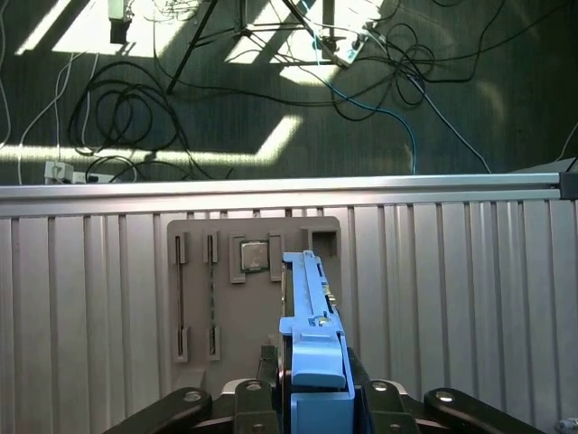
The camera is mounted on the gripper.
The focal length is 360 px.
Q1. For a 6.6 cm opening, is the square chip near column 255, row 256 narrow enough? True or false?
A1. true

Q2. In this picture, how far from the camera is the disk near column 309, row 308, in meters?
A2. 0.160 m from the camera.

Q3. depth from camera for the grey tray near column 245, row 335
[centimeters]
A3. Roughly 42.6 cm.

